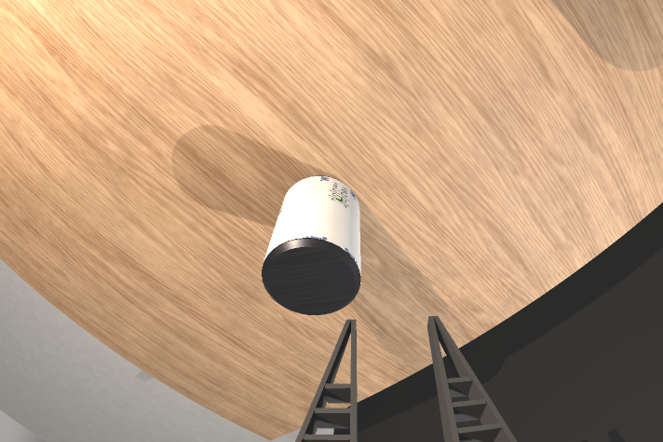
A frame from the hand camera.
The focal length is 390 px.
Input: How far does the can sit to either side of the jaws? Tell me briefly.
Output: 1.6 inches left, more or less.
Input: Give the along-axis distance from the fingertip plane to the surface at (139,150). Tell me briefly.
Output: Something like 9.1 inches.
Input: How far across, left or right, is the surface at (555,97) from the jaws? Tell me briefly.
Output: It comes to 6.8 inches right.
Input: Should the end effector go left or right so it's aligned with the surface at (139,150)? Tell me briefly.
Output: Left, that's it.
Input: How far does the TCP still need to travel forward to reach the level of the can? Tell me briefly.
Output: The can is 4.7 inches ahead.
